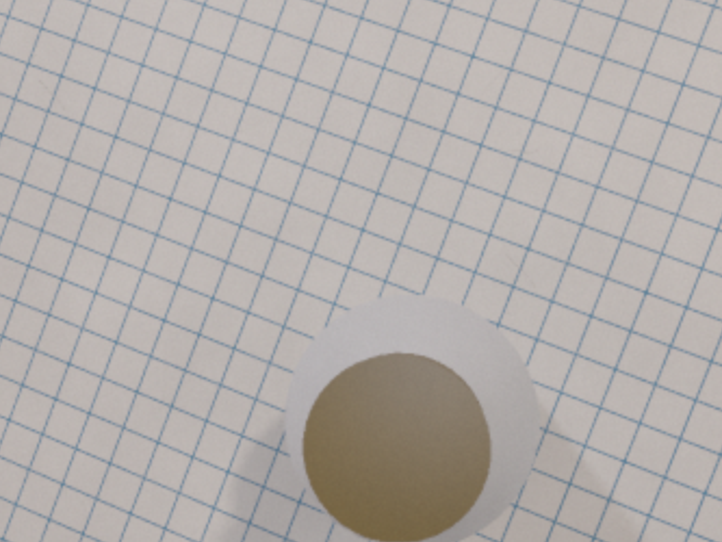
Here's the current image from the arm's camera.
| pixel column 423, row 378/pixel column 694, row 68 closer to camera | pixel column 423, row 378 |
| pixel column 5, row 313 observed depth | 30.2 cm |
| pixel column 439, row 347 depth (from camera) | 16.6 cm |
